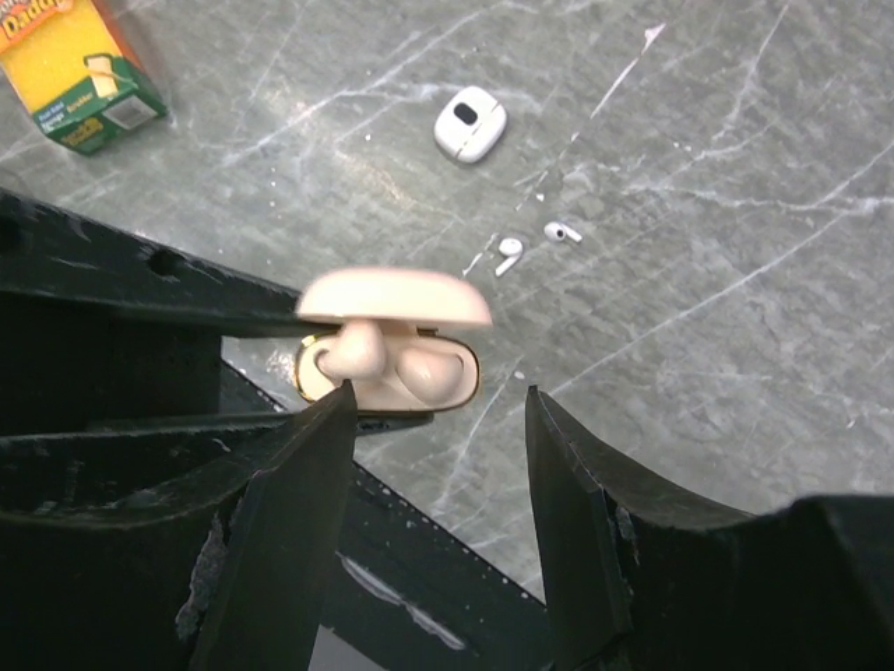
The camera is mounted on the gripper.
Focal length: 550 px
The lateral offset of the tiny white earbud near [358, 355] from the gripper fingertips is 2 centimeters to the left.
